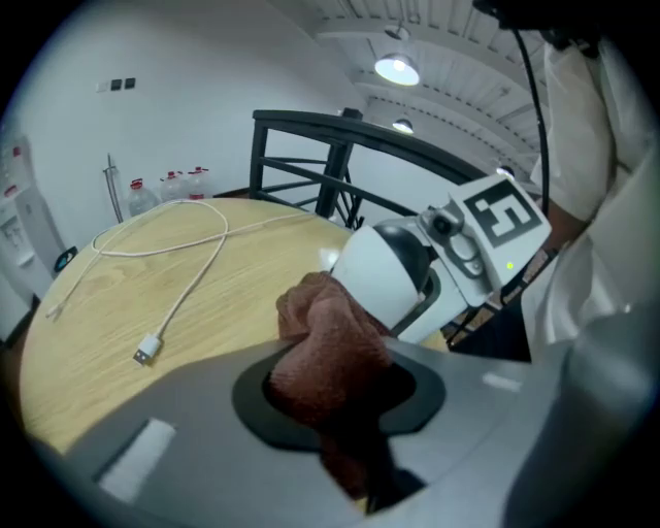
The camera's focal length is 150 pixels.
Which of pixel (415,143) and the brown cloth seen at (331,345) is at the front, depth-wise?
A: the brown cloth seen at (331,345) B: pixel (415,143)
A
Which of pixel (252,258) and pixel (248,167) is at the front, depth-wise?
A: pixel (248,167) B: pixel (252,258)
B
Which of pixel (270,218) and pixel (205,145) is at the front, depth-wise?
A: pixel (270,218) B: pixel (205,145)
A
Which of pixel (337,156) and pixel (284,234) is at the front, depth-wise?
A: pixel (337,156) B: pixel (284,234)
B
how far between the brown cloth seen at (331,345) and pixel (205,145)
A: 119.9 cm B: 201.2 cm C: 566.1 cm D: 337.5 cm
B
